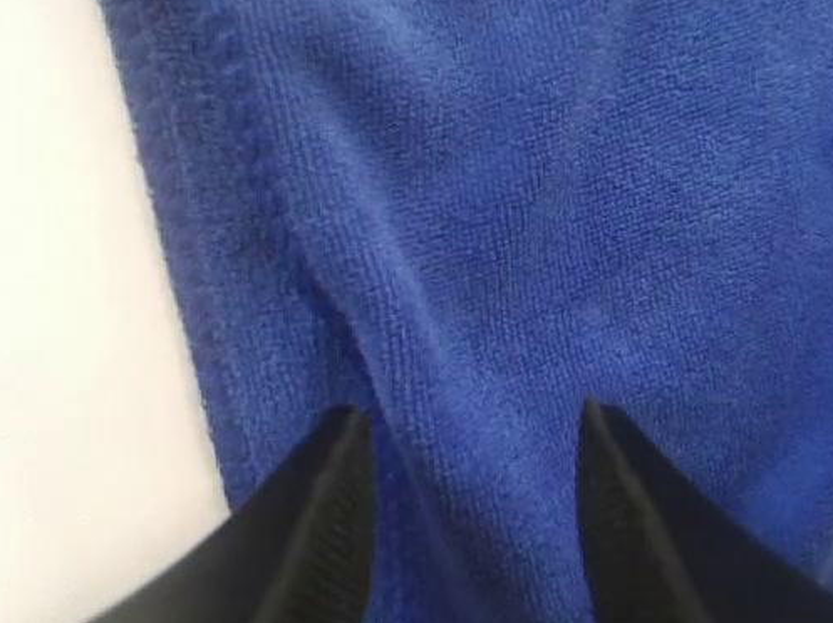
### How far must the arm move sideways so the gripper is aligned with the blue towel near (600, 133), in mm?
23 millimetres to the right.

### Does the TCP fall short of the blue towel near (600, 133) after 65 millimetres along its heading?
No.

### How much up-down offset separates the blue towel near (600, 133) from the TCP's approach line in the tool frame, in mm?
39 millimetres up.

